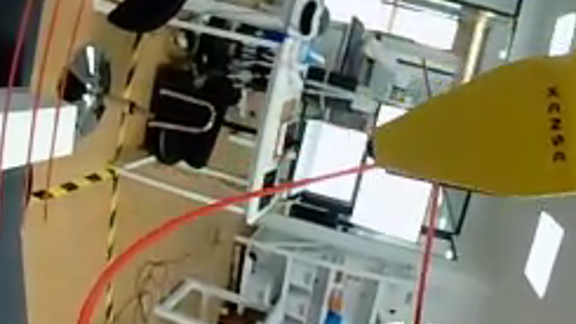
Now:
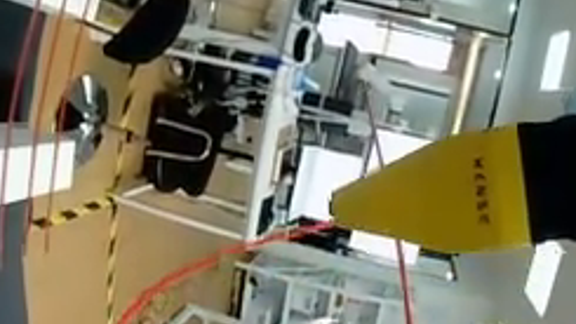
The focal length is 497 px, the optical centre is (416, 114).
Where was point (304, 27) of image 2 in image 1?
[311, 0]
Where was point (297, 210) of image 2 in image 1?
[299, 184]
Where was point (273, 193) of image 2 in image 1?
[276, 167]
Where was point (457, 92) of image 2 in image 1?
[461, 71]
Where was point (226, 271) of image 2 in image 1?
[226, 245]
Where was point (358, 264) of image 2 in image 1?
[358, 240]
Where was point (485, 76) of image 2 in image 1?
[490, 56]
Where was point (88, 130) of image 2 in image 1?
[90, 101]
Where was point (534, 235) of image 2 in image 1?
out of view
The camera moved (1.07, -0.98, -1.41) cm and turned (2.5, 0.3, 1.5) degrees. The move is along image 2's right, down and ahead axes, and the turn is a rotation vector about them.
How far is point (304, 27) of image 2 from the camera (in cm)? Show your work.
In image 1: (311, 0)
Lens distortion: small
With the camera's turn undone = (311, 0) rotated by (-2.5, -0.3, -1.5) degrees = (307, 25)
Parallax in x = 307 - 304 = 3 px, too small to triangulate
Depth by eye ≈ 201.8 cm
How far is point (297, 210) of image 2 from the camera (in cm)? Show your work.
In image 1: (299, 184)
Lens distortion: small
With the camera's turn undone = (299, 184) rotated by (-2.5, -0.3, -1.5) degrees = (298, 209)
Parallax in x = 298 - 297 = 1 px, too small to triangulate
Depth by eye ≈ 229.6 cm
